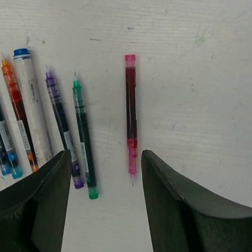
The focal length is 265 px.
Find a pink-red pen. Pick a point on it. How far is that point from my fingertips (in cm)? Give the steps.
Where the fingertips would meet: at (105, 143), depth ≈ 14.9 cm
Pink-red pen: at (131, 114), depth ≈ 24.1 cm
Forward = object depth - fingertip depth = 24.1 - 14.9 = 9.2 cm
Right of the fingertips ≈ 2.3 cm
Down from the fingertips ≈ -1.5 cm
Straight-line distance = sqrt(forward^2 + right^2 + down^2) = sqrt(9.2^2 + 2.3^2 + (-1.5)^2) = 9.6 cm
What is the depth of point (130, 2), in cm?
22.8
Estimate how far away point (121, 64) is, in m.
0.24
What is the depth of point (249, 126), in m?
0.24
